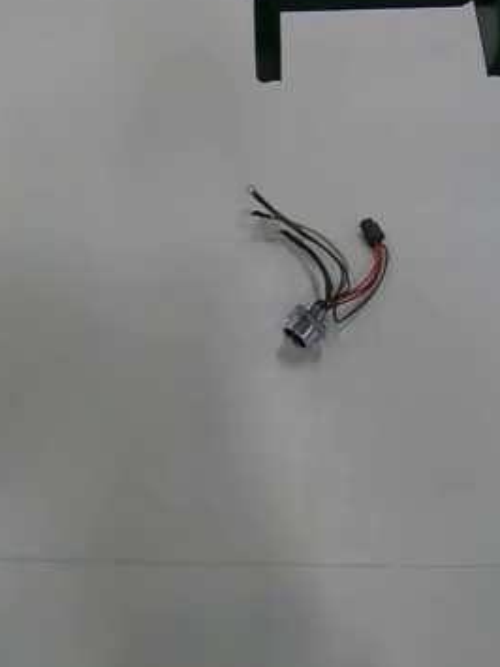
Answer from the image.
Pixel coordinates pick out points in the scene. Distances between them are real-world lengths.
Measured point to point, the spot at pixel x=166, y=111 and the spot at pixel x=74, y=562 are 50 centimetres apart.
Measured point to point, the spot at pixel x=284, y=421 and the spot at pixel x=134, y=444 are 11 centimetres apart.
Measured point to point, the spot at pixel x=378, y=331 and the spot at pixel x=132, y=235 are 24 centimetres apart.
